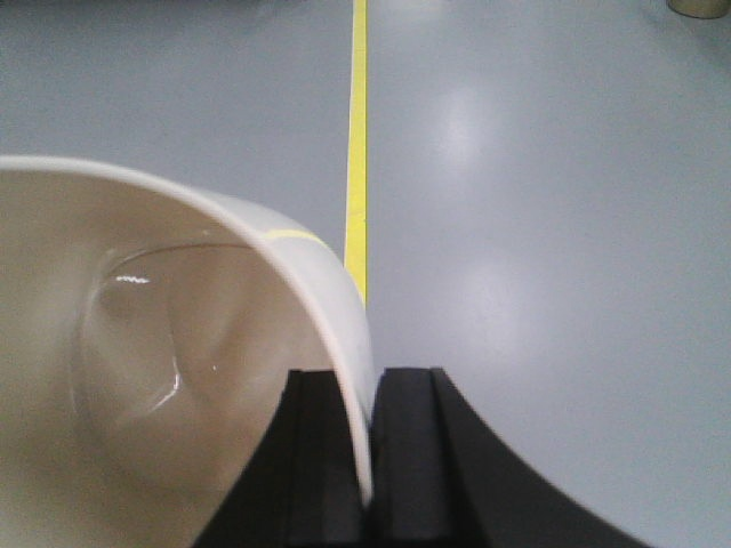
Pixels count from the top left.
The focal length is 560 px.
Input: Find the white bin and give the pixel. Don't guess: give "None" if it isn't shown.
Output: <170, 343>
